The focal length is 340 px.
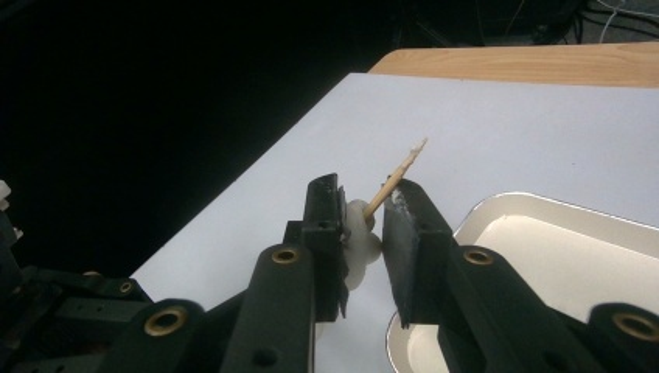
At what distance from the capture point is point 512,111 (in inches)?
12.66

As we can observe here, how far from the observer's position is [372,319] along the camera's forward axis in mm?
243

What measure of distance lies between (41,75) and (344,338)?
81.5 cm

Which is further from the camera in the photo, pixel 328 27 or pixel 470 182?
pixel 328 27

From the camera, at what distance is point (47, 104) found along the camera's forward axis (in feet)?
2.29

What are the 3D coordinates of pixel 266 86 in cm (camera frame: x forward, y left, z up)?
(98.7, 18.2, 29.2)

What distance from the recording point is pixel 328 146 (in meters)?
0.42

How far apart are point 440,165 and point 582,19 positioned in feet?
4.95

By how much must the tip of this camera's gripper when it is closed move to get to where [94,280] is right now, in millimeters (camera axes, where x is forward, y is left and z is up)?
(72, 138, -45)

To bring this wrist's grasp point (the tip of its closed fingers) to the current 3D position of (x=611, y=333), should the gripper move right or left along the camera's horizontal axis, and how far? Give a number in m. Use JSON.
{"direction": "right", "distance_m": 0.036}

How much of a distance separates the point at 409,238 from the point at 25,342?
0.577 ft

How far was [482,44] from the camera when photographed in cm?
141.4

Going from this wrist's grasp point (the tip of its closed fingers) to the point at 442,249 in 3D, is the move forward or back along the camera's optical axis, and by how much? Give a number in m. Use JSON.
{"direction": "back", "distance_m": 0.037}

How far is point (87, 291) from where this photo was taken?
0.585ft

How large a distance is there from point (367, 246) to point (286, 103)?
99.4cm

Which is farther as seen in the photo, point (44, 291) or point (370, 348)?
point (370, 348)

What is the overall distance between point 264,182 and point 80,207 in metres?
0.59

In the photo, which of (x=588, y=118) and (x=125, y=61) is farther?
(x=125, y=61)

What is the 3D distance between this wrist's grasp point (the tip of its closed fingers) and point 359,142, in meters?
0.30

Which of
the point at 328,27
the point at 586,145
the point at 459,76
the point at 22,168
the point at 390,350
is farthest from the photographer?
the point at 328,27

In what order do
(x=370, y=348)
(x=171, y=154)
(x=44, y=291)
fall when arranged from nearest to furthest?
1. (x=44, y=291)
2. (x=370, y=348)
3. (x=171, y=154)

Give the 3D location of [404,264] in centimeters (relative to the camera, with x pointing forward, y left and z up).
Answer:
(8.1, -1.8, -1.9)

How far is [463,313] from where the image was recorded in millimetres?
62

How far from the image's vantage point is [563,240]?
21.8 cm

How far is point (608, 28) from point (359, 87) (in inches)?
52.97

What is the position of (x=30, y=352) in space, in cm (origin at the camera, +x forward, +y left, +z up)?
(15.0, 13.3, -7.4)

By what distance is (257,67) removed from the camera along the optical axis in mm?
958
